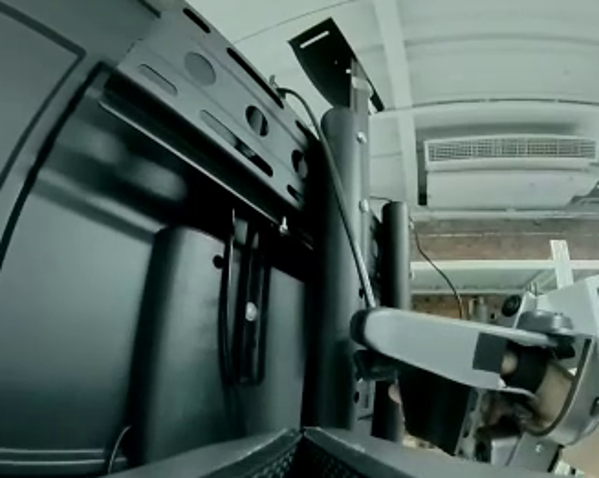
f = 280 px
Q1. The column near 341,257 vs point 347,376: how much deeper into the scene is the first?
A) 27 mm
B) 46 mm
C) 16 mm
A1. B

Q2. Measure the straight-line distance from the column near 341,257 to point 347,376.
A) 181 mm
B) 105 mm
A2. B

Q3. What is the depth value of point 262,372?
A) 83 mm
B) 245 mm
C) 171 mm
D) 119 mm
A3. B

